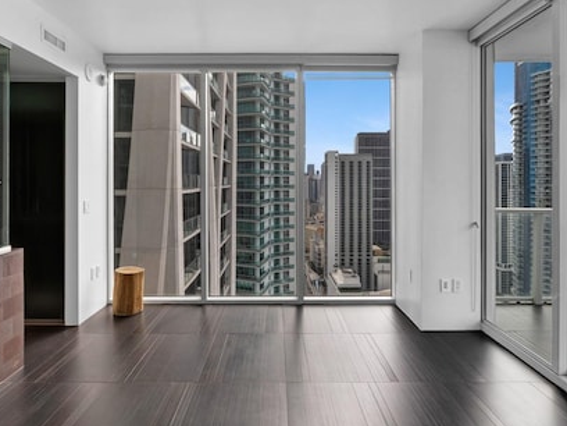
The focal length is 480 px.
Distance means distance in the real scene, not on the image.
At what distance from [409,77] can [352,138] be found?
938 mm

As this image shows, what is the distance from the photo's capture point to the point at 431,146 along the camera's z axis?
14.8 feet

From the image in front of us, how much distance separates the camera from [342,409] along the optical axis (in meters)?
2.96

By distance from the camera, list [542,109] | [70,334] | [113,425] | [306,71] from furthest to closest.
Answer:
1. [306,71]
2. [70,334]
3. [542,109]
4. [113,425]

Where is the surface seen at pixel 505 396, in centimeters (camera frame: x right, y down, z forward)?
(141, 116, 320)

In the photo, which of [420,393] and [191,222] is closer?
[420,393]

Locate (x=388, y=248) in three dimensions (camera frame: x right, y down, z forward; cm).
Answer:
(119, 39, 555)

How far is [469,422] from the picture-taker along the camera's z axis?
2840 mm

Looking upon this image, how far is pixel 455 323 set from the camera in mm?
4598

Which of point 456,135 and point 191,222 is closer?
point 456,135

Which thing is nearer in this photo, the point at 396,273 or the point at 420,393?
the point at 420,393

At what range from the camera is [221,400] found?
121 inches

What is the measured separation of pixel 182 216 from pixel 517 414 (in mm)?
3687

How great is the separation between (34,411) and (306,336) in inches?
87.7

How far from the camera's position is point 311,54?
5.20 m

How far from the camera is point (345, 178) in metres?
5.49

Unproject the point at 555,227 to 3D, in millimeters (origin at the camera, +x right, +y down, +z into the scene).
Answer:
(1826, 92, 3312)

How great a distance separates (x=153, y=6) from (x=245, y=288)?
3176 mm

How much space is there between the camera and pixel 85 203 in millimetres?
4693

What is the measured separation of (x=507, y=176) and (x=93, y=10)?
3720 mm

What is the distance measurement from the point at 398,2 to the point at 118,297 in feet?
12.6

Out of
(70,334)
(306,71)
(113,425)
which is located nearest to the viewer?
(113,425)

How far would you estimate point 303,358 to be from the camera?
381 cm
